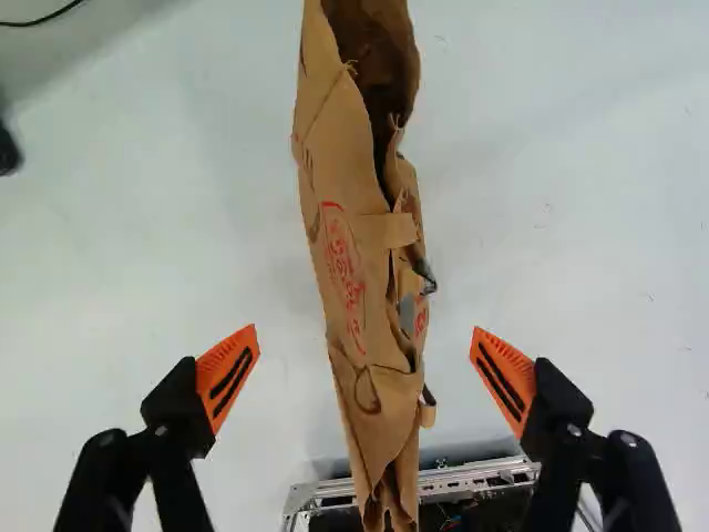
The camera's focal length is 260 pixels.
**distance camera pixel (589,77)
Measure in meters.**
Approx. 0.411 metres

**What distance separates pixel (256,426) from the camera, in meters?**
Approx. 0.601 metres

**Pixel (635,299) vs pixel (126,80): is the first one nearer the camera?**
No

**When you look at this photo, can you tell me which of the two, pixel (407,389) or pixel (84,264), is positioned farther away from the camera that took it?**
Pixel (84,264)

**What's the distance from my viewpoint to pixel (544,493), in meters?**
Approx. 0.083 metres

**What's the straight distance from pixel (407,389) over to pixel (84,264), in meters?**
Approx. 0.671 metres

